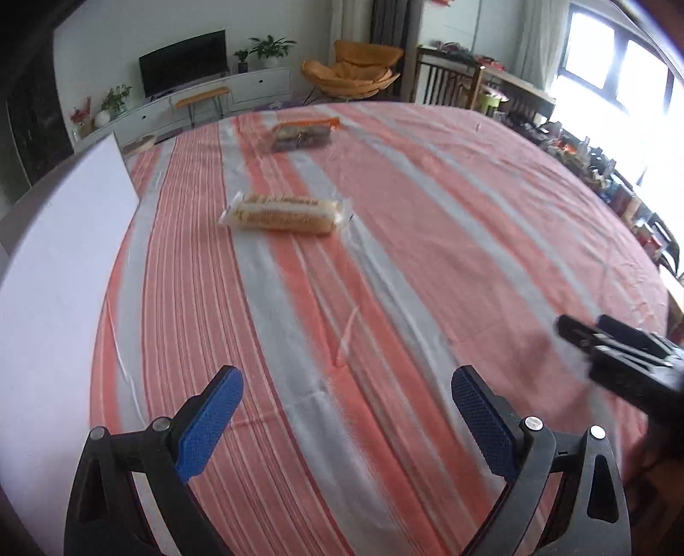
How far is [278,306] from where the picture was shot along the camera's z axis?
0.163m

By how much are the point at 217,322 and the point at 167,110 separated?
2752mm

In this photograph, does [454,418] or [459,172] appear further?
[459,172]

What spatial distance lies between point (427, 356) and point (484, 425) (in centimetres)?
7.2

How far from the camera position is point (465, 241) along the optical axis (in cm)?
21.0

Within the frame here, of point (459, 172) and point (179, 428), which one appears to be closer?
point (179, 428)

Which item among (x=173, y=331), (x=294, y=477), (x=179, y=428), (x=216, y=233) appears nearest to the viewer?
(x=179, y=428)

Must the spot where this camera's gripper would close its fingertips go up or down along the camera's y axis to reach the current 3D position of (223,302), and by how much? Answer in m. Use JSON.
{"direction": "up", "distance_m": 0.030}

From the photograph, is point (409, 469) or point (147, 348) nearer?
point (409, 469)

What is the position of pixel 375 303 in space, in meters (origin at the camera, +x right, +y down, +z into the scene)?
(0.019, 0.006, 0.168)

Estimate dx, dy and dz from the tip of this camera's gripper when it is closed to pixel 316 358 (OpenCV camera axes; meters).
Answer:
(-0.016, 0.001, 0.015)

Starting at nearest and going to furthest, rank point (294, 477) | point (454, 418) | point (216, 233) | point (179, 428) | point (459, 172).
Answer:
point (179, 428), point (294, 477), point (454, 418), point (216, 233), point (459, 172)

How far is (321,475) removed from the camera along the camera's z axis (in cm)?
10.8

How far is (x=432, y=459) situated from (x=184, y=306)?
18.1 cm

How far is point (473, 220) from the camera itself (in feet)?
0.751

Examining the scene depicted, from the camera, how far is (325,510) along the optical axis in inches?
3.82

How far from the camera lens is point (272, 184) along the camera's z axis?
24.5 cm

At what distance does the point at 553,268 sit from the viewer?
202 mm

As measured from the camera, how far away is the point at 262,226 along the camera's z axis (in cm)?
19.9

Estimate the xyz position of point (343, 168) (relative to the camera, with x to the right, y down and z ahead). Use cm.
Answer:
(-0.3, -13.9, 26.8)

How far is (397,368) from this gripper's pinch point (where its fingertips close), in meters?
0.033

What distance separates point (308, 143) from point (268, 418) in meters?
0.309

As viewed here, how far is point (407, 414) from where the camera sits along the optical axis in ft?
0.421

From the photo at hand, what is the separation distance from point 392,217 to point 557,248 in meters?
0.197

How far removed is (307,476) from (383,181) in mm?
263

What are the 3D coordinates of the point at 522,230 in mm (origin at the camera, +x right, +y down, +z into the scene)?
(190, -69, 231)

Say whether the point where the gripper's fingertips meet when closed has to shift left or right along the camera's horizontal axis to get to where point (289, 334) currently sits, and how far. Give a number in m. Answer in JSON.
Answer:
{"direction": "left", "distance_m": 0.033}
